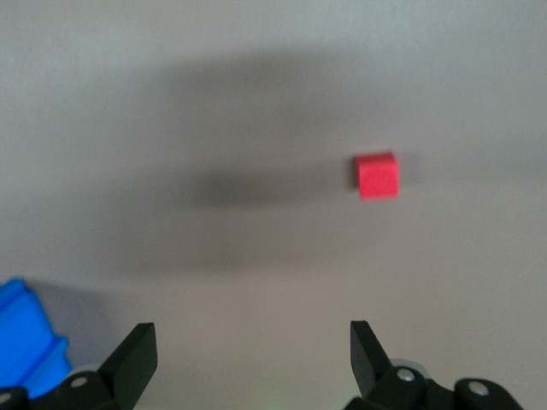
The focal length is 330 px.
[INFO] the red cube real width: 37 mm
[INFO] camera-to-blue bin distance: 475 mm
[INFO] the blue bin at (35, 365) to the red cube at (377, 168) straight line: 543 mm
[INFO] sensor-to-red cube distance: 309 mm
